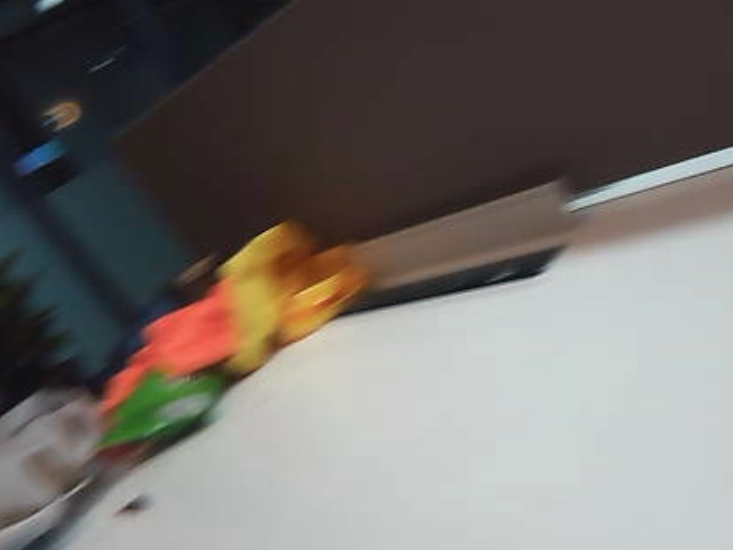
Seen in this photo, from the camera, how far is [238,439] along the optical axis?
846 millimetres

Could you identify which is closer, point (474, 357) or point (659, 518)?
point (659, 518)

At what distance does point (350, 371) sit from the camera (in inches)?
32.64

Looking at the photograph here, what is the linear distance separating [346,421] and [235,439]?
0.598ft

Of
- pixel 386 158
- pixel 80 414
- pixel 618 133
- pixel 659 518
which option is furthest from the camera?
pixel 80 414

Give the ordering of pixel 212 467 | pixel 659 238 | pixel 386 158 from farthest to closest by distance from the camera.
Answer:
pixel 386 158 → pixel 212 467 → pixel 659 238

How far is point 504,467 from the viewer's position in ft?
1.695

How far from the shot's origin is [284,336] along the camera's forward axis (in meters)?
1.046

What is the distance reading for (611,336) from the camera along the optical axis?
0.587m

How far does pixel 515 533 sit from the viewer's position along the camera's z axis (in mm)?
453

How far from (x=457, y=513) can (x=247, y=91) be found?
2.201 feet

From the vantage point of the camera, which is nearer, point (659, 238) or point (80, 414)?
point (659, 238)

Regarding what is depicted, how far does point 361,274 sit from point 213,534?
1.499 ft

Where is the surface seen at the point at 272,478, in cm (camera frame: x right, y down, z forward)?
(-8.3, 17.9, 71.2)

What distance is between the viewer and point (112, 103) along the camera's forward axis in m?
4.044

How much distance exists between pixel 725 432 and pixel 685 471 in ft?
0.105

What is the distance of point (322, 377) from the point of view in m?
0.864

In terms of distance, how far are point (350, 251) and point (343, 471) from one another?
0.469 metres

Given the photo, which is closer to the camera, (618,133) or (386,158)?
(618,133)

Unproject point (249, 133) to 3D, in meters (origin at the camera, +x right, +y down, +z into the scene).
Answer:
(-0.153, -0.185, 1.063)

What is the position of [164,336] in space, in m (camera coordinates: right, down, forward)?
(-0.267, 0.081, 1.074)

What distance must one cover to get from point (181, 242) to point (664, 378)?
0.971 meters

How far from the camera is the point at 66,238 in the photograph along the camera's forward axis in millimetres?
3838
